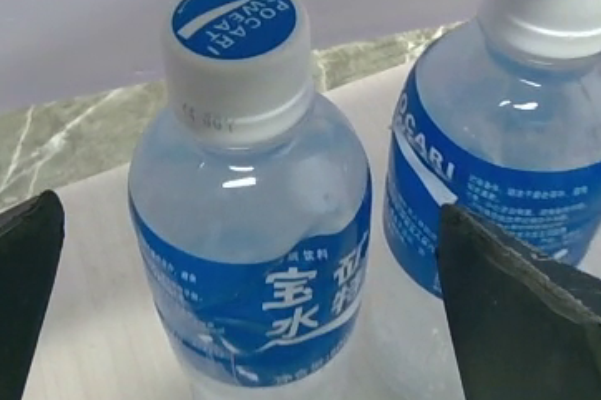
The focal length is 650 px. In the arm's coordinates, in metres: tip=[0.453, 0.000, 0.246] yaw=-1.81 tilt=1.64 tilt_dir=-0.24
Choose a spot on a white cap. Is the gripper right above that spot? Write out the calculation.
White cap: at (236, 50)
Spot straight below the gripper: (247, 215)
Offset right in the image ≈ 0.003 m
Offset up in the image ≈ 0.006 m
Image right, in the arm's axes = (cos(yaw), sin(yaw)) = (cos(-1.81), sin(-1.81)) = (-0.237, -0.972)
Image up, in the arm's axes = (-sin(yaw), cos(yaw)) = (0.972, -0.237)
Move = offset right * image right + offset up * image up = 0.003 * (-0.237, -0.972) + 0.006 * (0.972, -0.237) = (0.005, -0.004) m
New position = tip + move = (0.453, 0.000) + (0.005, -0.004) = (0.458, -0.004) m
Length of the move = sqrt(0.005^2 + (-0.004)^2) = 0.006 m
Lined up (within 0.02 m)? 0.006 < 0.02, so yes
